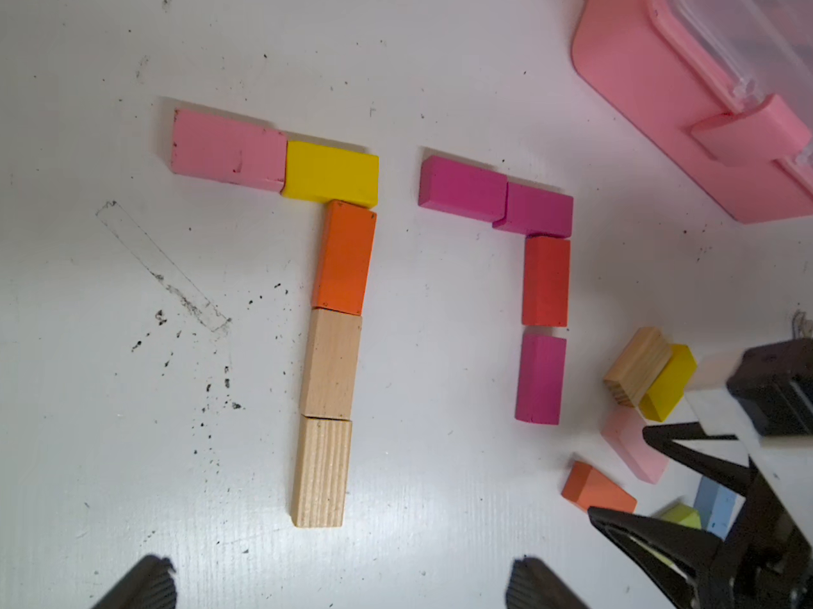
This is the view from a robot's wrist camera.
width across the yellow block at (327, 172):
3 cm
